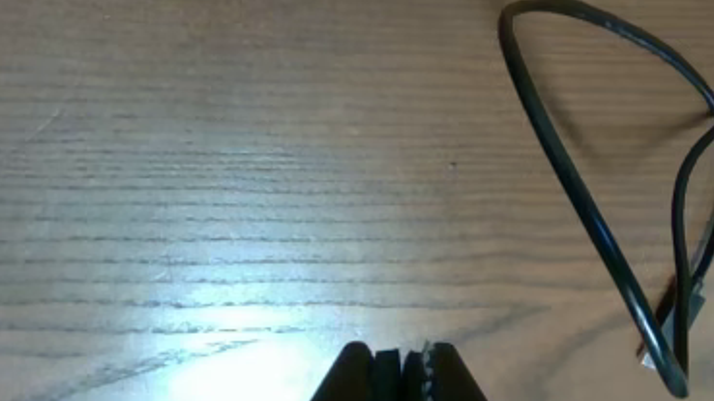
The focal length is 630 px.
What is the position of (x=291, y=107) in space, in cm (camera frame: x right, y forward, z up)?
(-2.2, 21.8, 3.2)

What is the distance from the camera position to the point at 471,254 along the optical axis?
9.88 inches

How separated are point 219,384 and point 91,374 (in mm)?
44

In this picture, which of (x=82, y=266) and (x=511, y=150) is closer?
(x=82, y=266)

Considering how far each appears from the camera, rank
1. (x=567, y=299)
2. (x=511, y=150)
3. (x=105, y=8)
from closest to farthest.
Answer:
(x=105, y=8)
(x=511, y=150)
(x=567, y=299)

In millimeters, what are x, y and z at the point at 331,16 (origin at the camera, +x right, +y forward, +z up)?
(-8, 212, 63)

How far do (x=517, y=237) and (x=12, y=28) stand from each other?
0.628ft

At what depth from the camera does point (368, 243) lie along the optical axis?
239 millimetres

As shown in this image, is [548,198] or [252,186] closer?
[252,186]

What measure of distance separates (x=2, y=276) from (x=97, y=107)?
0.063m

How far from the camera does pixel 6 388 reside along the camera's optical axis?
0.730 ft

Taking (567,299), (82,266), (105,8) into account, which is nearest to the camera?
(105,8)

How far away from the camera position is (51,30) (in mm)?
194

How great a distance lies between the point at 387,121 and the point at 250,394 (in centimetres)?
11.5

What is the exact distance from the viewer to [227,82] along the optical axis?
0.210 meters

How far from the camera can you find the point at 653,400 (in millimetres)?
297

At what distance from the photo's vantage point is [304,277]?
0.777 feet

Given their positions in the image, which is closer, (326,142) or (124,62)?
(124,62)

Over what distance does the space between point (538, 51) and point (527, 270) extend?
90 mm

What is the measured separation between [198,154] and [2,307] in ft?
0.261

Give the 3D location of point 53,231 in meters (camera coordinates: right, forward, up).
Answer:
(-0.098, 0.211, -0.010)

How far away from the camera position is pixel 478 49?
0.228 m

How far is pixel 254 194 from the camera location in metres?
0.223
